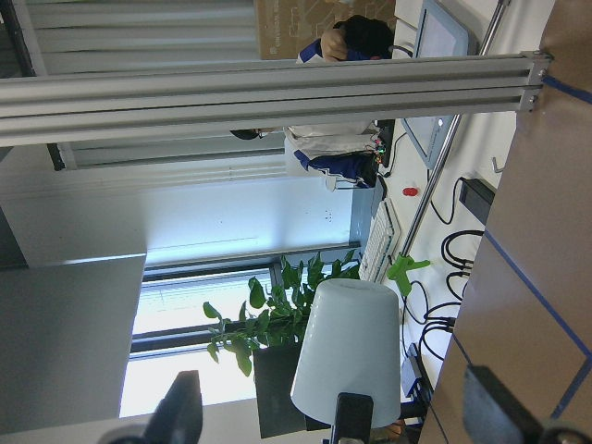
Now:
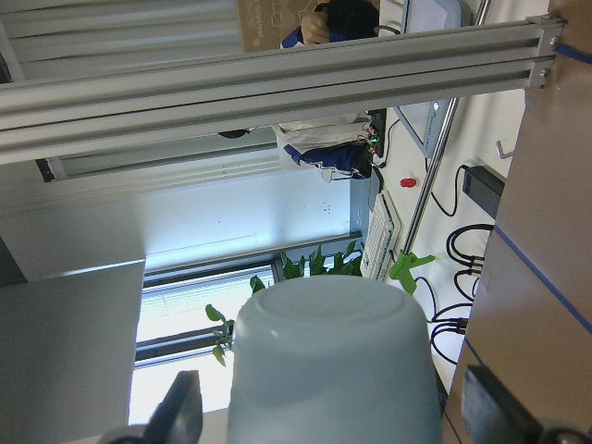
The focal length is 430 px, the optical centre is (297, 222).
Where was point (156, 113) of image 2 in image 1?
[206, 109]
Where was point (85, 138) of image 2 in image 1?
[144, 126]
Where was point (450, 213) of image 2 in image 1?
[447, 221]
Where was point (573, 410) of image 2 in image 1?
[543, 395]
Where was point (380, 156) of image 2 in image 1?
[385, 166]
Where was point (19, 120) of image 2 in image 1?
[93, 107]
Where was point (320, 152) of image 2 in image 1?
[328, 159]
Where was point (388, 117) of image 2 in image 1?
[396, 131]
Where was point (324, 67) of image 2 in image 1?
[347, 82]
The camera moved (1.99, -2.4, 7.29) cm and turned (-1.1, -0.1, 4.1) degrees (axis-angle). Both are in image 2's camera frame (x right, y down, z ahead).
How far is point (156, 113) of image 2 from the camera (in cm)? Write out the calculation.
In image 1: (206, 109)
Lens distortion: small
With the camera's turn undone = (206, 109) rotated by (1.1, 0.1, -4.1) degrees = (198, 107)
Shift in x = 198 - 156 = 42 px
Pixels from centre = 198 - 297 = -99 px
Depth = (focal length × move right - pixels from centre × move ahead) / shift = (430 × 1.99 - (-99) × 7.29) / 42 = (855.7 - (-721.71)) / 42 = 1577.41 / 42 = 37.6 cm
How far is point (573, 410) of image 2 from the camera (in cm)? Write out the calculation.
In image 1: (543, 395)
Lens distortion: small
With the camera's turn undone = (543, 395) rotated by (1.1, 0.1, -4.1) degrees = (554, 368)
Shift in y = 368 - 410 = -42 px
Pixels from centre = 368 - 222 = 146 px
Depth = (focal length × move down - pixels from centre × move ahead) / shift = (430 × (-2.4) - 146 × 7.29) / (-42) = (-1032 - 1064.34) / (-42) = -2096.34 / (-42) = 49.9 cm
